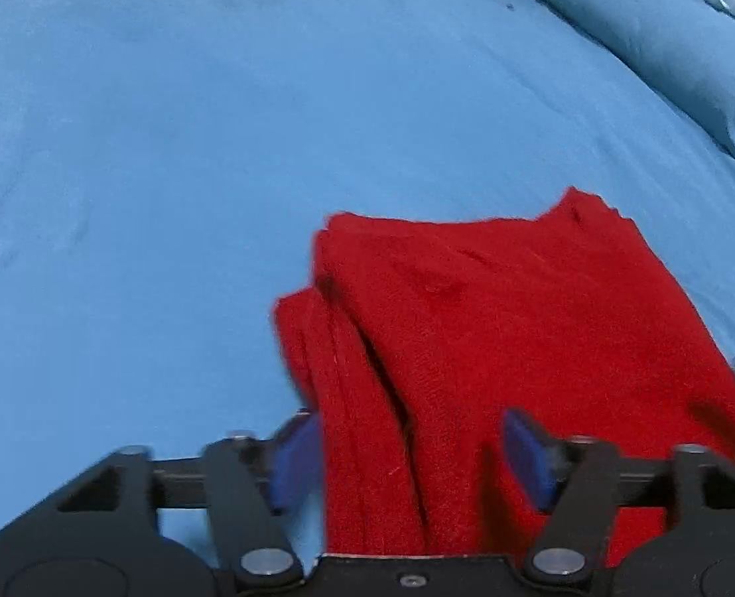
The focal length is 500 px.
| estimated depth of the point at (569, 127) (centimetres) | 45.5 |
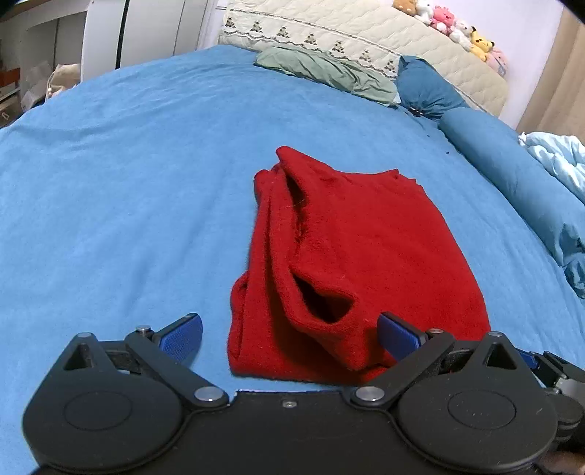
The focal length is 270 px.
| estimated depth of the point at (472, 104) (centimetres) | 119.9 |
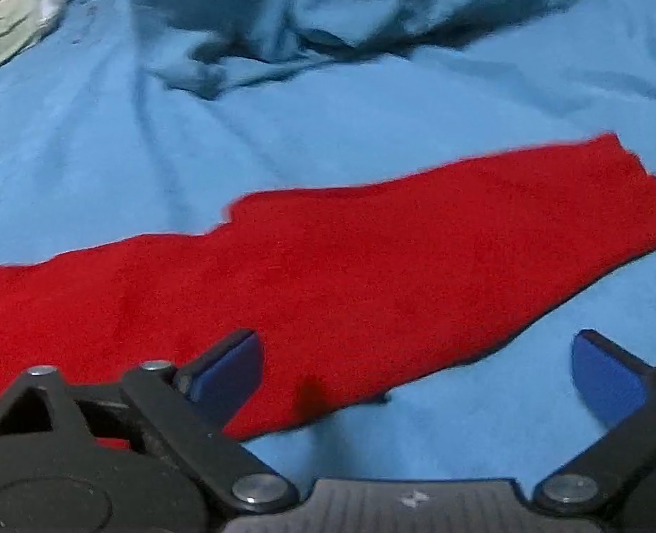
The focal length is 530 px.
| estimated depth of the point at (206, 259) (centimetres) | 22.9 |
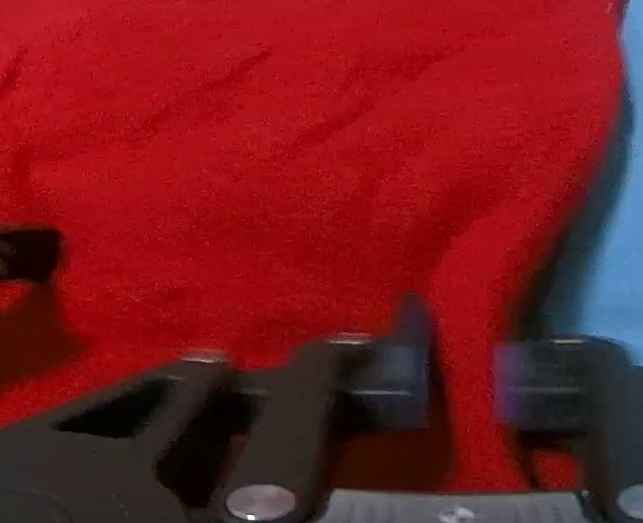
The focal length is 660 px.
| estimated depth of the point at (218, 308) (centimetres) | 15.2 |
